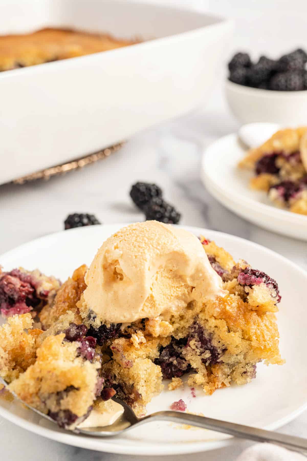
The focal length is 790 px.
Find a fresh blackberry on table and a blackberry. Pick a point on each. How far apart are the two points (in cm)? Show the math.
Fresh blackberry on table: pixel (80, 220), depth ≈ 47.0 cm
Blackberry: pixel (258, 280), depth ≈ 35.5 cm
Gap in the image plane ≈ 9.5 cm
Depth gap = 47.0 - 35.5 = 11.5 cm
Straight-line distance = √(gap in the image plane² + depth gap²) = √(9.5² + 11.5²) = 14.9 cm
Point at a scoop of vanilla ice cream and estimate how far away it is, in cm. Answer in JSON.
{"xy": [149, 273], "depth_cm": 34.9}
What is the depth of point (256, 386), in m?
0.347
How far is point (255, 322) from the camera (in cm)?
35.2
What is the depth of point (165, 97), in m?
0.584
